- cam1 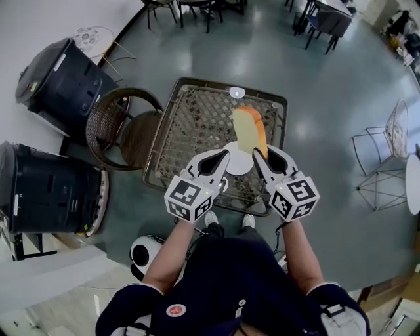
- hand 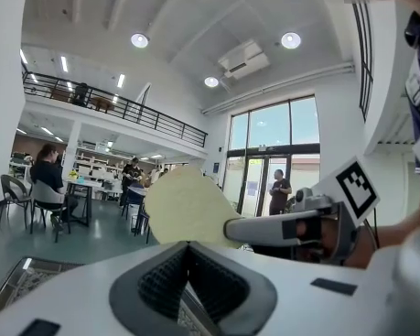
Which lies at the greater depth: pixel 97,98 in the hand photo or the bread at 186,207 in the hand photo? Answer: Pixel 97,98 in the hand photo is the more distant one.
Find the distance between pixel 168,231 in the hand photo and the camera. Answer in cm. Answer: Roughly 16 cm from the viewpoint.
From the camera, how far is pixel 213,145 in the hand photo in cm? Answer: I'd estimate 626 cm.
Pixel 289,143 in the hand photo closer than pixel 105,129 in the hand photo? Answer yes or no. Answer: No.
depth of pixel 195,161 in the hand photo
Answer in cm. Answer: Maybe 671 cm.
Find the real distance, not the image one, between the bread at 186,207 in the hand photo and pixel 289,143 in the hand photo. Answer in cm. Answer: It's about 494 cm.
